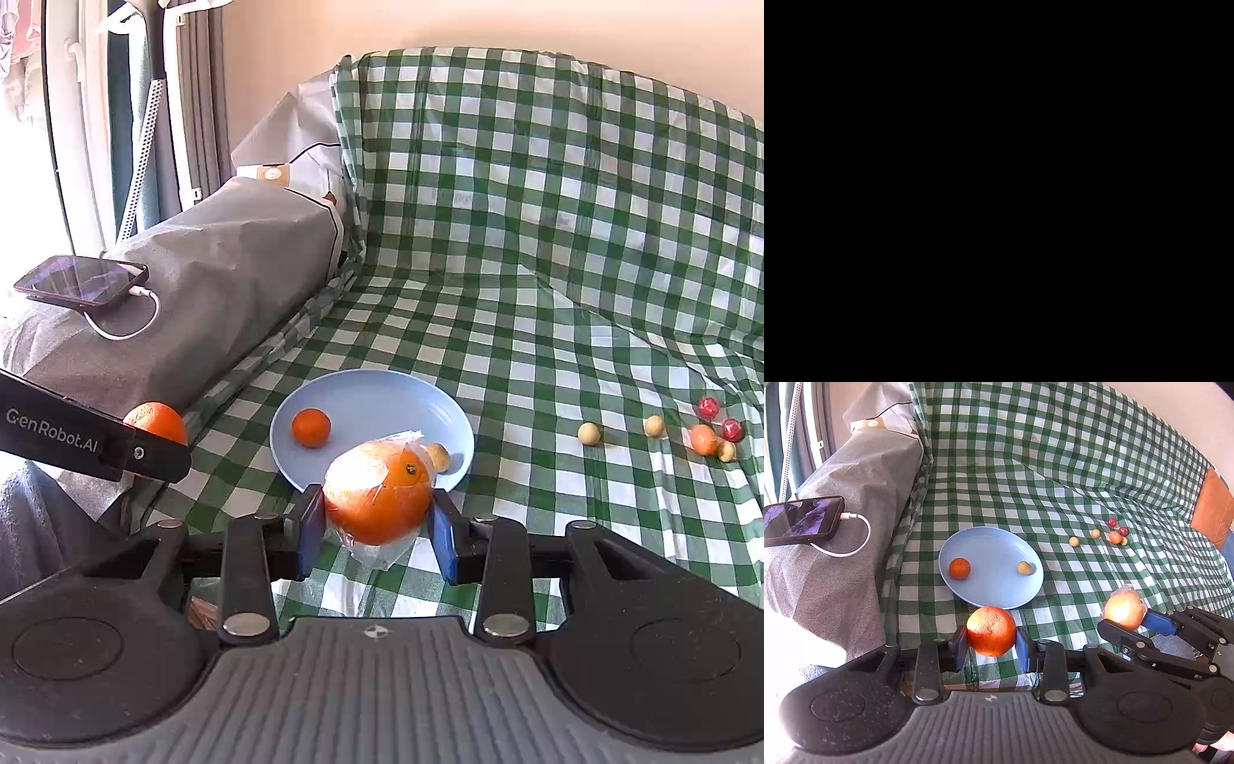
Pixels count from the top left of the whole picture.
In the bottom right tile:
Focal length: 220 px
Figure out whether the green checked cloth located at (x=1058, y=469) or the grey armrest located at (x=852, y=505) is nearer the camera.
the grey armrest

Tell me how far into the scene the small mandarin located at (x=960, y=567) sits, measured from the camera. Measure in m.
0.375 metres

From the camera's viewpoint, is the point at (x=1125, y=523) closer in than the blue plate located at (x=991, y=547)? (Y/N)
N

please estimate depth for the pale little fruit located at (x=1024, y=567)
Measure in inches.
16.3 inches

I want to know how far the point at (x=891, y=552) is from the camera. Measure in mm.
373 millimetres

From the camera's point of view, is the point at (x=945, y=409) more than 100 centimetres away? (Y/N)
N

